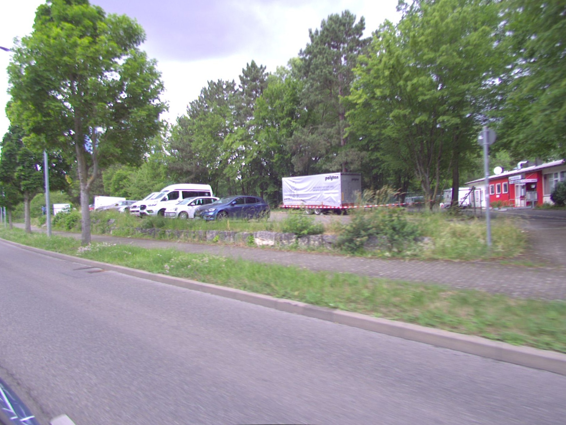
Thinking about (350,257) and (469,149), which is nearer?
(350,257)

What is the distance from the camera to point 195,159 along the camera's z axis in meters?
39.1

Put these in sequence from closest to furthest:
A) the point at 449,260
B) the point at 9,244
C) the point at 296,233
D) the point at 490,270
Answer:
the point at 490,270, the point at 449,260, the point at 296,233, the point at 9,244

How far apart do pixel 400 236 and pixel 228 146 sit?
94.9 ft

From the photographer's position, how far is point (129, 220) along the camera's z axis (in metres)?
21.7

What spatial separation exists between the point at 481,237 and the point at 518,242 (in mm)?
775

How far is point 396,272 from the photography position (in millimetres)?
7069

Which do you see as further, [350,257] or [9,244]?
[9,244]

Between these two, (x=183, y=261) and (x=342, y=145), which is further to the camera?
(x=342, y=145)

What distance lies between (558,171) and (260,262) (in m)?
39.3

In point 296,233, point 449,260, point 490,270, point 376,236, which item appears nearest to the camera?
point 490,270

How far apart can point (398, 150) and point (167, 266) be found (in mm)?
16912

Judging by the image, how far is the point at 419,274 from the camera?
681 cm

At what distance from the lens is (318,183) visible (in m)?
27.0

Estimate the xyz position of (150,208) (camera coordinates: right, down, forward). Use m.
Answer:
(-8.24, -0.24, 21.85)

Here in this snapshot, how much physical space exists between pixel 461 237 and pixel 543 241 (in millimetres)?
2552

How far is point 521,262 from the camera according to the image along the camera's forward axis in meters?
7.17

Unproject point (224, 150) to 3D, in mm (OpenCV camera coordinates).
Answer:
(-6079, -6273, 36702)

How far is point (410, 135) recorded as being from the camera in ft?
69.0

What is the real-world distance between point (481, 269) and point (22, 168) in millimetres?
26931

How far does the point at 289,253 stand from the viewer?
412 inches

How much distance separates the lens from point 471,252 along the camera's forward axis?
809cm

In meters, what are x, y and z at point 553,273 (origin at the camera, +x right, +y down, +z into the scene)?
(4.84, 1.06, 6.38)
